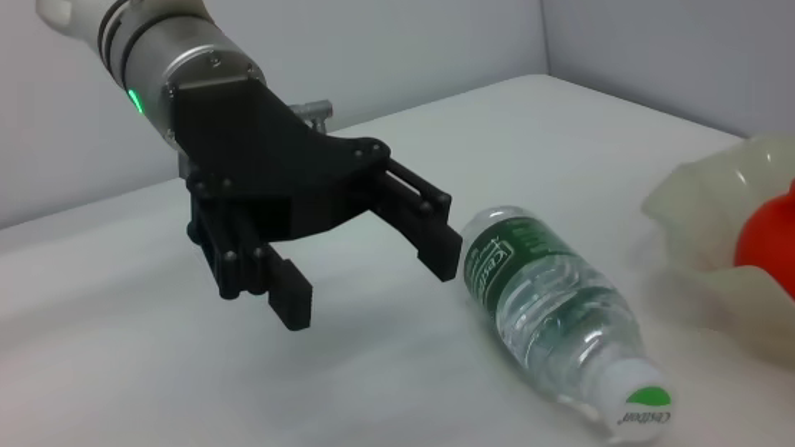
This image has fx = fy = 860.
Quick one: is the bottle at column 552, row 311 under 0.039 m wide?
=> no
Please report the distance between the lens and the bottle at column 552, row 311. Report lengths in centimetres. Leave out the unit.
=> 41.0
